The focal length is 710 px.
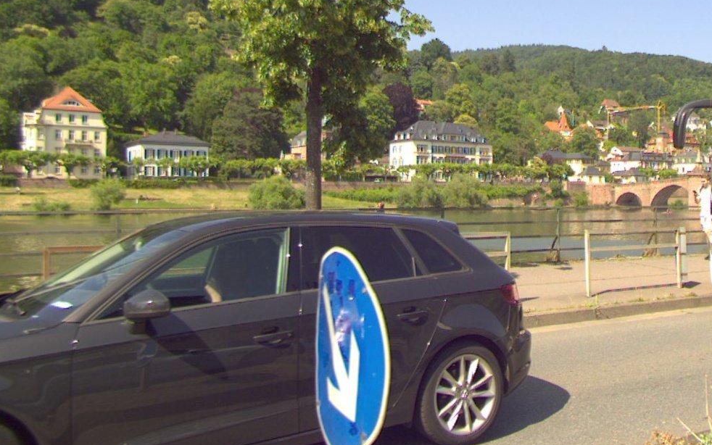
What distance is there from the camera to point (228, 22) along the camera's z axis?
38.4 feet

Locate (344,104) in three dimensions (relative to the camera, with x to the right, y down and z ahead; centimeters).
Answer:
(-17, -163, 1027)

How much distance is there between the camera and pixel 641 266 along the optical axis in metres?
13.0

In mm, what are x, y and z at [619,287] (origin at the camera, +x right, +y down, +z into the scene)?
(4051, 967, 10679)

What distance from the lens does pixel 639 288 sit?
35.0 feet

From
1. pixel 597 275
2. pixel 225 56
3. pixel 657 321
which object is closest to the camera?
pixel 657 321

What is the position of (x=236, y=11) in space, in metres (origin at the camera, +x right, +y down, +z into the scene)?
(-1.79, -3.06, 10.93)

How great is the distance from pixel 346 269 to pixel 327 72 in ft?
31.4

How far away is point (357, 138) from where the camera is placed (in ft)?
36.8

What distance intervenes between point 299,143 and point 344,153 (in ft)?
3.42

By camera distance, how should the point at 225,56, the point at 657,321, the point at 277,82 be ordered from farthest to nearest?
1. the point at 225,56
2. the point at 277,82
3. the point at 657,321

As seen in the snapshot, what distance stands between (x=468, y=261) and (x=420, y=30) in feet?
22.4

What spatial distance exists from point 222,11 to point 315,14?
2.03 metres

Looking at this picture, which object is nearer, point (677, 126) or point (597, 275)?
point (677, 126)

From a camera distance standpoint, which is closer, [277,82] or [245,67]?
[277,82]

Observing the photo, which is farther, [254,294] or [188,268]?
[254,294]

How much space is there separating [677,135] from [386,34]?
441 cm

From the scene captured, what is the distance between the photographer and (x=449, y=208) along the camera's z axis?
12.8 metres

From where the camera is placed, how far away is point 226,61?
11.1 metres

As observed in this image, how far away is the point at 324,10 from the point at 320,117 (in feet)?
7.25

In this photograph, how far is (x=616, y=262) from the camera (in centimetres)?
1349

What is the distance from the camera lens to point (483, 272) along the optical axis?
184 inches

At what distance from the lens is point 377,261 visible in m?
2.09
